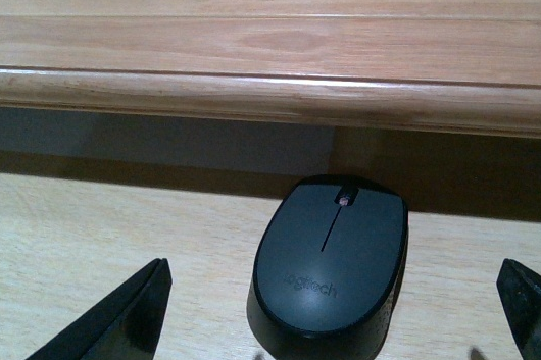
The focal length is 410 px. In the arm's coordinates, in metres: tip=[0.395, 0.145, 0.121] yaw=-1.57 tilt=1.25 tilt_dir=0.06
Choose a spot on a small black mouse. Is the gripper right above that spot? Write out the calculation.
Small black mouse: pixel (332, 273)
Where the gripper would land: (340, 354)
Gap right in the picture ~ -0.001 m
Gap up in the picture ~ 0.027 m
Picture right, in the arm's axes = (cos(yaw), sin(yaw)) = (cos(-1.57), sin(-1.57)) = (0.001, -1.000)
Picture up, in the arm's axes = (-sin(yaw), cos(yaw)) = (1.000, 0.001)
Move = gap right * picture right + gap up * picture up = -0.001 * (0.001, -1.000) + 0.027 * (1.000, 0.001) = (0.027, 0.001) m
New position = tip + move = (0.395, 0.145) + (0.027, 0.001) = (0.422, 0.146) m
Distance to move = sqrt(0.027**2 + 0.001**2) = 0.027 m
Lined up (within 0.02 m)? 0.027 >= 0.02, so no
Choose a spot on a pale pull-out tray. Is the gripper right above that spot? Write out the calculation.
Pale pull-out tray: pixel (87, 257)
Where the gripper would land: (340, 354)
Gap right in the picture ~ -0.128 m
Gap up in the picture ~ 0.057 m
Picture right, in the arm's axes = (cos(yaw), sin(yaw)) = (cos(-1.57), sin(-1.57)) = (0.001, -1.000)
Picture up, in the arm's axes = (-sin(yaw), cos(yaw)) = (1.000, 0.001)
Move = gap right * picture right + gap up * picture up = -0.128 * (0.001, -1.000) + 0.057 * (1.000, 0.001) = (0.057, 0.128) m
New position = tip + move = (0.395, 0.145) + (0.057, 0.128) = (0.452, 0.273) m
Distance to move = sqrt(0.057**2 + 0.128**2) = 0.140 m
Lined up (within 0.02 m)? 0.140 >= 0.02, so no
